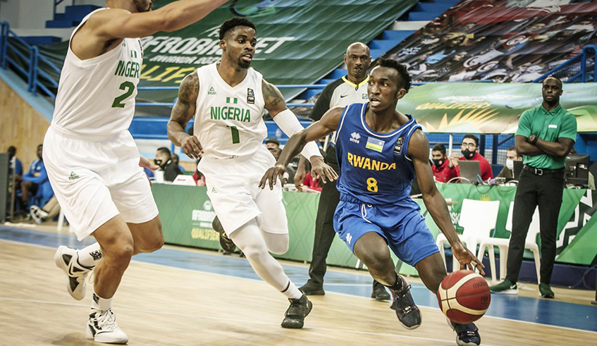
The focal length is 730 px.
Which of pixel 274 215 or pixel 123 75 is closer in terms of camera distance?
pixel 123 75

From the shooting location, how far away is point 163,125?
1861cm

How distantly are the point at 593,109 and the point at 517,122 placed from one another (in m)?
1.13

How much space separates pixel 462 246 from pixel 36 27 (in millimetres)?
22659

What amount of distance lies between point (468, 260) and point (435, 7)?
15.2 meters

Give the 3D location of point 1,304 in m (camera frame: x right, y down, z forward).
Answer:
(-2.33, 1.03, 5.69)

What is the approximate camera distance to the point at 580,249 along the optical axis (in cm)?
931

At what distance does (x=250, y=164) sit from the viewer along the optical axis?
5.84 m

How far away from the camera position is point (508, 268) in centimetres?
858

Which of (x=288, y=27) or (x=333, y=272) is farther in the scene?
(x=288, y=27)

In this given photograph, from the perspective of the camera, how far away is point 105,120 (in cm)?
468

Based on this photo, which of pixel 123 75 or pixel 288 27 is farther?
pixel 288 27

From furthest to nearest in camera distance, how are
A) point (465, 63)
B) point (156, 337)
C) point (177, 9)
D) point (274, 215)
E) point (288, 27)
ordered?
1. point (288, 27)
2. point (465, 63)
3. point (274, 215)
4. point (156, 337)
5. point (177, 9)

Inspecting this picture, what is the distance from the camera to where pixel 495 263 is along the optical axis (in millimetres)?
9781

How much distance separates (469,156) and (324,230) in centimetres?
451

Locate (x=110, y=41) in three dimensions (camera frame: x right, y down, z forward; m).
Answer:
(-1.15, -0.80, 4.44)

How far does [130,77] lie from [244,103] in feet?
4.32

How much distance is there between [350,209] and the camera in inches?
210

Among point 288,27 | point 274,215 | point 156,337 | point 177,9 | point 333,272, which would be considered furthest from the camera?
point 288,27

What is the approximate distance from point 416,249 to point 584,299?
4.41 meters

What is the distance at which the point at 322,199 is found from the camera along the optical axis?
7.66 m

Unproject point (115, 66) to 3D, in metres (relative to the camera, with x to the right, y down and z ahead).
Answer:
(-1.15, -0.67, 4.55)

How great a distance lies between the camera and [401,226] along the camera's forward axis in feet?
16.8
